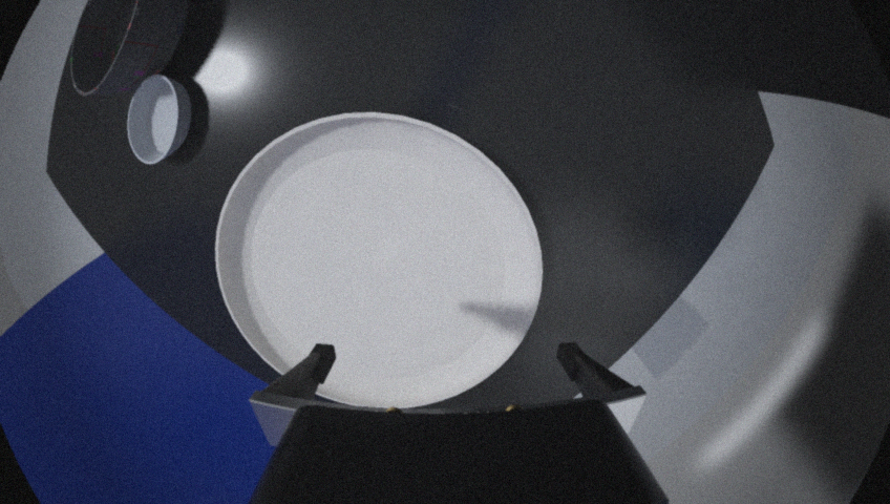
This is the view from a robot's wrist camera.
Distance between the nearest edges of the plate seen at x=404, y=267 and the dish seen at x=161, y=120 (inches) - 2.8 inches
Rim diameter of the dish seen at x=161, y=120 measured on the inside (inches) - 2.6 inches
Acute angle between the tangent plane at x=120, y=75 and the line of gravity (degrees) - 0°
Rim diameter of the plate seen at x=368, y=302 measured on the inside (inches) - 9.6 inches
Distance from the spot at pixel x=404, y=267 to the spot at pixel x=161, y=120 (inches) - 9.7 inches
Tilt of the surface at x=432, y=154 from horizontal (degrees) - 21°
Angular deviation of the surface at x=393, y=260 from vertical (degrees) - 90°
